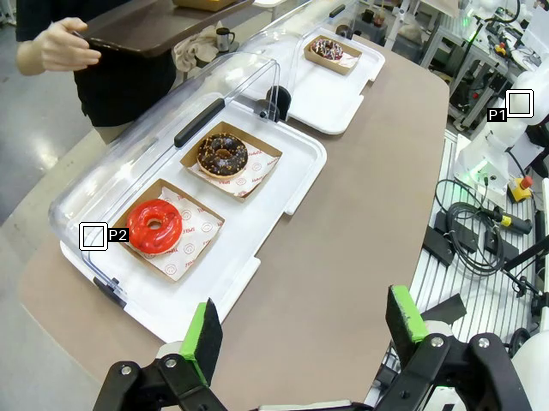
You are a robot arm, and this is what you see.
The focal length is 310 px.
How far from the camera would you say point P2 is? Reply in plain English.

Approximately 29.9 cm.

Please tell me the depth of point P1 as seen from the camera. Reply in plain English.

Roughly 61.4 cm from the viewpoint.

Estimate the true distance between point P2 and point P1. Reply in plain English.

It's about 96.6 cm.

